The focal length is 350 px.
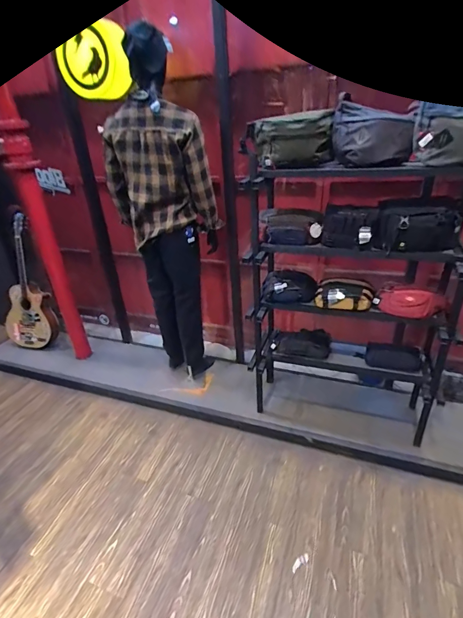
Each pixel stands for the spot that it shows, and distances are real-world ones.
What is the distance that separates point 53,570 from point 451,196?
2217mm

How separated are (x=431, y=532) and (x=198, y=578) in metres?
0.98

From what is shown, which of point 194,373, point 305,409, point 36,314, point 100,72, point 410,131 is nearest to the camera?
point 410,131

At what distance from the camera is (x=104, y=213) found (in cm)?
222.3

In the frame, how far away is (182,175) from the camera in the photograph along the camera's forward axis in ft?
5.48

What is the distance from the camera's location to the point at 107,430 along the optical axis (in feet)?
6.61

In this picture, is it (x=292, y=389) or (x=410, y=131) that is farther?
(x=292, y=389)

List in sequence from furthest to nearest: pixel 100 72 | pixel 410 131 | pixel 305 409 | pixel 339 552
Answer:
pixel 305 409
pixel 100 72
pixel 339 552
pixel 410 131

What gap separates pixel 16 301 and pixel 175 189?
1.60m

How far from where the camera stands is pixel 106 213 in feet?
7.36

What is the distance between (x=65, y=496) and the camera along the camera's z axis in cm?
169.7

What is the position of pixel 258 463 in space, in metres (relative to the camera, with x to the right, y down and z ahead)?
(0.139, 0.799, 1.797)

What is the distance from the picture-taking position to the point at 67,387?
96.54 inches

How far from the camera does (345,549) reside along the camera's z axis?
142.8 cm

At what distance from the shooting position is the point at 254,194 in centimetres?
146.1

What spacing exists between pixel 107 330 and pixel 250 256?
5.394 feet

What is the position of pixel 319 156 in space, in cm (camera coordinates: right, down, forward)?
(34.2, -59.2, 135.4)

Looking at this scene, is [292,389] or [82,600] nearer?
[82,600]

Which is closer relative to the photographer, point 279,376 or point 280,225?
point 280,225

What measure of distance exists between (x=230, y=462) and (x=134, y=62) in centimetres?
189.2

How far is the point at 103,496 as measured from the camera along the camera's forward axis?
168.6cm

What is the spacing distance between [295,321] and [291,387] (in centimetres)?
52.2

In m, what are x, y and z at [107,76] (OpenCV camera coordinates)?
(-0.597, -1.124, 1.684)
